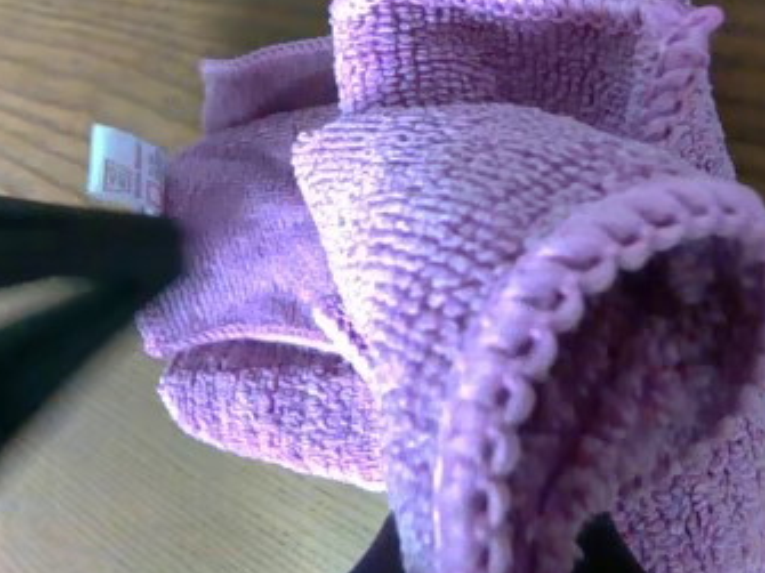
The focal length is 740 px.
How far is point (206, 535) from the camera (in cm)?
24.7
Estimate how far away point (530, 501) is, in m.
0.067
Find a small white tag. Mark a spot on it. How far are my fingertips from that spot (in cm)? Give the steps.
Where the fingertips would meet: pixel (489, 460), depth ≈ 9.5 cm
Small white tag: pixel (129, 160), depth ≈ 20.8 cm
Forward = object depth - fingertip depth = 20.8 - 9.5 = 11.3 cm
Right of the fingertips ≈ -10.1 cm
Down from the fingertips ≈ -4.3 cm
Straight-line distance = √(forward² + right² + down²) = √(11.3² + (-10.1)² + (-4.3)²) = 15.8 cm
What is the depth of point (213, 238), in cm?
19.3
